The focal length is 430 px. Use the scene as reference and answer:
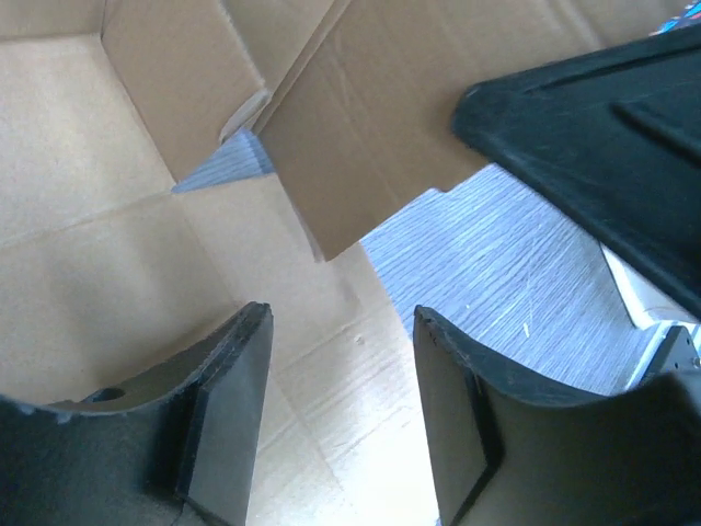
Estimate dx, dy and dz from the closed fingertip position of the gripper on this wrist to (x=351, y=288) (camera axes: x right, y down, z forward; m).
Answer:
(0.003, -0.008, 0.041)

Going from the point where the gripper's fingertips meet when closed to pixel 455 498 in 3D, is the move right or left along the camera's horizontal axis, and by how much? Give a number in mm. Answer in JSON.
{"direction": "right", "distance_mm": 27}

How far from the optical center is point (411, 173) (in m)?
0.128

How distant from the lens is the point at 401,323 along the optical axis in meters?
0.204

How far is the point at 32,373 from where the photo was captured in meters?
0.121

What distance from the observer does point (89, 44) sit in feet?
0.480

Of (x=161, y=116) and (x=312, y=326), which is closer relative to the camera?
(x=161, y=116)

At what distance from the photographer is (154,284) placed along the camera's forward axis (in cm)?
14.5

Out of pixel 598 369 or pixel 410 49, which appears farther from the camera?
pixel 598 369

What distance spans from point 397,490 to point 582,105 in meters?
0.165

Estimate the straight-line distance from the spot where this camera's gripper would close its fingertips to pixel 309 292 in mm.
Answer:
33

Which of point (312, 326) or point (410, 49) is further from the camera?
point (312, 326)

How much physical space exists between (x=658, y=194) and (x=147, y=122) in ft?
0.504

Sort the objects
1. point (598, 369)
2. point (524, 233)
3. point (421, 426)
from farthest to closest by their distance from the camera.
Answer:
point (598, 369) → point (524, 233) → point (421, 426)

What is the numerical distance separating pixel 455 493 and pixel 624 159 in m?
0.080

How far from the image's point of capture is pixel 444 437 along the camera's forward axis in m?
0.105

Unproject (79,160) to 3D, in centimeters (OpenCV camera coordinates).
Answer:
(-8.8, -3.4, 13.8)

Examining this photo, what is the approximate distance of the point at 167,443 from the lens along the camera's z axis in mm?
64

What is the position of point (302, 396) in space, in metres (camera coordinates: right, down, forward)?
(-0.019, 0.051, 0.168)

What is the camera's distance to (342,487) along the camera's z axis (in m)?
0.170

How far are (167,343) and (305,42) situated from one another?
4.14 inches

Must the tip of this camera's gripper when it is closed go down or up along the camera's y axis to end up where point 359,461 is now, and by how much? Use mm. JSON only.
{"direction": "down", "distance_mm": 63}

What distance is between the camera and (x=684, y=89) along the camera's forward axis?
0.257 feet

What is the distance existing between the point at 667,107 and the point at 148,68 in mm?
145

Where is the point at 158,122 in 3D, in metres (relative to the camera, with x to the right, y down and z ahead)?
(-0.067, -0.050, 0.148)

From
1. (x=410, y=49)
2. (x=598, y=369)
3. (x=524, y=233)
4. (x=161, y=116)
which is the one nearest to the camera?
(x=410, y=49)

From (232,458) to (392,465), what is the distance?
105 mm
